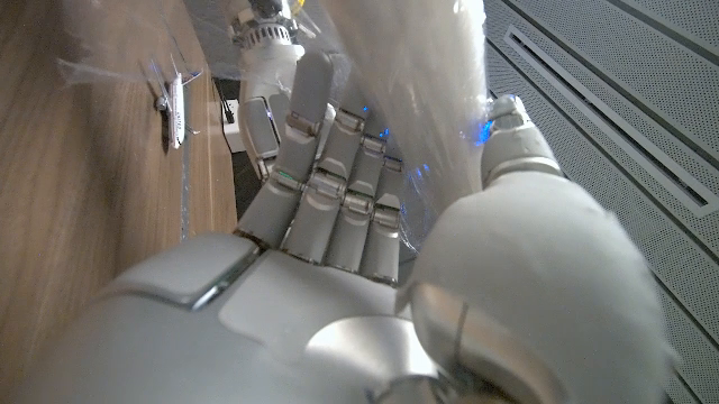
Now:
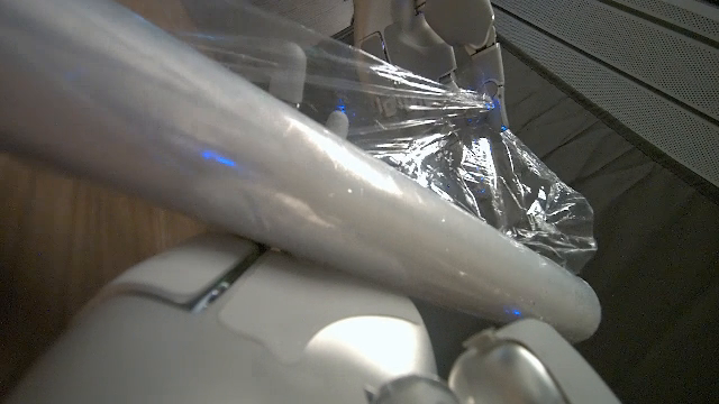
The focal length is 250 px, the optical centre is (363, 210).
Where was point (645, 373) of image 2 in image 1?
out of view
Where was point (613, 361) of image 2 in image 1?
out of view
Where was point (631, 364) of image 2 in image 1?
out of view
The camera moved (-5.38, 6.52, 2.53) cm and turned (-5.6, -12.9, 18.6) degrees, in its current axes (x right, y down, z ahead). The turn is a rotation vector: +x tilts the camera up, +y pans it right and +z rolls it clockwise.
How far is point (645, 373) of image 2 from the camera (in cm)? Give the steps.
Same point in image 1: out of view, so can't triangulate
Depth ≈ 40.5 cm
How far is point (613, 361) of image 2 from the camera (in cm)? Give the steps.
Same point in image 1: out of view, so can't triangulate
Depth ≈ 41.7 cm
